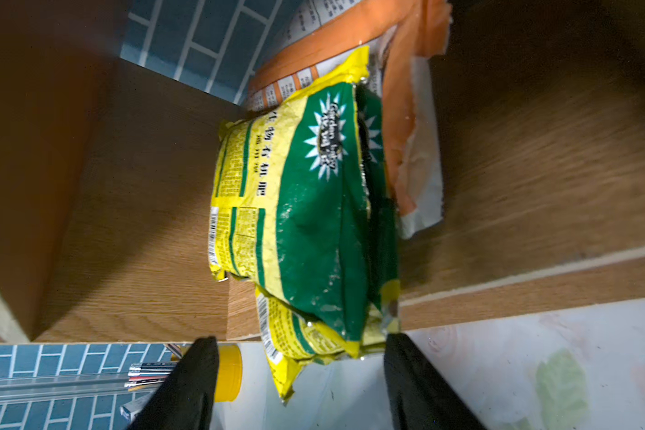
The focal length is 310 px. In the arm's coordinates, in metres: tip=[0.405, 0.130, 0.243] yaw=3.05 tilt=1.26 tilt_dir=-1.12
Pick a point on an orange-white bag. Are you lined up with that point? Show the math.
Orange-white bag: at (377, 2)
Where the gripper would land, going straight down: (593, 348)
Error right in the image ≈ 0.038 m (measured parallel to the ground, though from here the point appears left of the landing spot)
Error up in the image ≈ 0.120 m
Image right, in the arm's axes = (cos(yaw), sin(yaw)) = (cos(3.05), sin(3.05)) = (-0.996, 0.091)
Image up, in the arm's axes = (-sin(yaw), cos(yaw)) = (-0.091, -0.996)
Move = error right × image right + error up × image up = 0.038 × (-0.996, 0.091) + 0.120 × (-0.091, -0.996) = (-0.049, -0.116) m
Target = tip + move = (0.405, 0.130) + (-0.049, -0.116) = (0.356, 0.014) m
Length of the move = √((-0.049)² + (-0.116)²) = 0.126 m
Lined up (within 0.02 m)? 0.126 ≥ 0.02, so no
